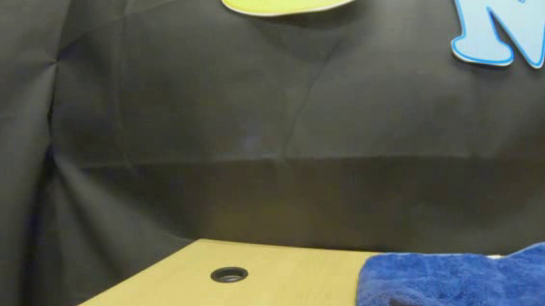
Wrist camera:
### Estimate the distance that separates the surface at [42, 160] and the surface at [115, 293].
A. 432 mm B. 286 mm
A. 432 mm

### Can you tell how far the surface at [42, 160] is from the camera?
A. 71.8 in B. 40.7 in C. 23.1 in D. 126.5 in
C. 23.1 in

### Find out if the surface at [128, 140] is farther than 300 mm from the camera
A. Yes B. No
A. Yes

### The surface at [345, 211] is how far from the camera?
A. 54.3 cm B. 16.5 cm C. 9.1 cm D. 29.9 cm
A. 54.3 cm

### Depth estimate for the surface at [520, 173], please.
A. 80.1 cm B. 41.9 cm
B. 41.9 cm

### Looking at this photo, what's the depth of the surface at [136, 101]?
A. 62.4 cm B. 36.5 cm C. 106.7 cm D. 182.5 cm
A. 62.4 cm

